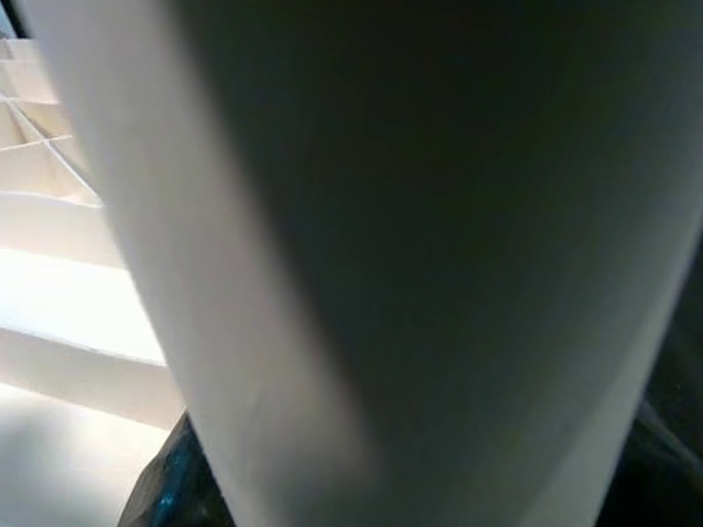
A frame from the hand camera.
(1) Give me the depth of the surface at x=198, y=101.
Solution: 4.8 cm.
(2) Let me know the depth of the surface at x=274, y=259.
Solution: 5.1 cm.
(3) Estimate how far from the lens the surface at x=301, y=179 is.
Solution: 4.7 cm.
